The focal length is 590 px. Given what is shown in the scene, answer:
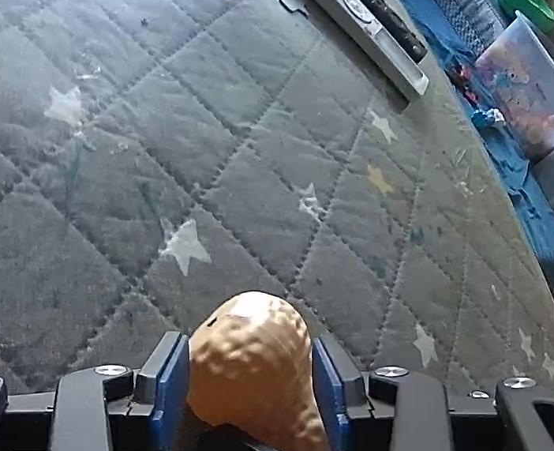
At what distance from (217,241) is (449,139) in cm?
29.9

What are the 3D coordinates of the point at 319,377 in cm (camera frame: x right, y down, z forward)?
(1.0, 3.5, 13.4)

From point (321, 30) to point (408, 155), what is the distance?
4.42 inches

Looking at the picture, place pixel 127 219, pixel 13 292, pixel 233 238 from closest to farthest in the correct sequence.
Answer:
pixel 13 292
pixel 127 219
pixel 233 238

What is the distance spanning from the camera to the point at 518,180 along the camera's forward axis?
153.1 centimetres

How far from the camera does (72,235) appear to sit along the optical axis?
0.193m

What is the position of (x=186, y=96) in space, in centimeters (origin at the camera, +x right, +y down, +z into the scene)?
(-4.3, -6.1, 27.2)

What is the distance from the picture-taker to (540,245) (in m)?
1.414

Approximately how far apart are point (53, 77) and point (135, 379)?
15.6cm

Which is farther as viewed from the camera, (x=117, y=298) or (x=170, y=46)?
(x=170, y=46)

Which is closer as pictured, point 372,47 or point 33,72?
point 33,72

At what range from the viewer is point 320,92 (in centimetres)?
36.2

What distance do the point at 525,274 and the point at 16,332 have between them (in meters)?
0.395

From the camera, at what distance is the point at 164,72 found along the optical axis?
271 millimetres

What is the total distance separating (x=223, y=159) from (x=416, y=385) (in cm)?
18.2

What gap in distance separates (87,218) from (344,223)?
14.6 centimetres

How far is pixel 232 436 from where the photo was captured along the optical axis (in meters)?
0.160

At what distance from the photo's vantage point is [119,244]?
204mm

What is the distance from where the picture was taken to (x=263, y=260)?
25.1 cm

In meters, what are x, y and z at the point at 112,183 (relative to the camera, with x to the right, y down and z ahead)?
(-0.062, -0.016, 0.215)

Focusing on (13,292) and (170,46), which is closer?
(13,292)

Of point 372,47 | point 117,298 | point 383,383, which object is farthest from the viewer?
point 372,47

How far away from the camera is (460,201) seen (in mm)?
423
